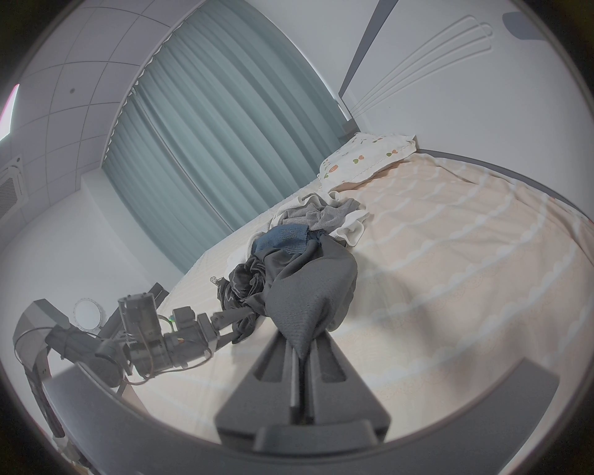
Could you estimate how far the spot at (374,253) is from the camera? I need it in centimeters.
Estimated at 28.2 cm.

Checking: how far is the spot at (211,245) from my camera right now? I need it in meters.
The depth is 2.130 m.

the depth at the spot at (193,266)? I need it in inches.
It's roughly 58.6 in from the lens.

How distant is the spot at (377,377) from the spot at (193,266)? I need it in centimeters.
180.0 cm

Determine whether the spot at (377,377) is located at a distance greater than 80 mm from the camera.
Yes.

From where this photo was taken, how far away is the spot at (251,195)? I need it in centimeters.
Approximately 168.0 cm.

